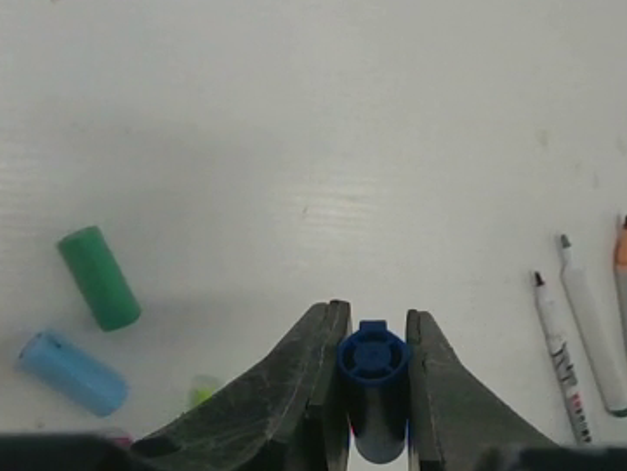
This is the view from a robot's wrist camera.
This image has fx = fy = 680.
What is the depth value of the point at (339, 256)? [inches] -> 10.3 inches
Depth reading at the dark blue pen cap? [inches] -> 4.6 inches
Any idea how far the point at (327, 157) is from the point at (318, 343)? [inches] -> 5.9 inches
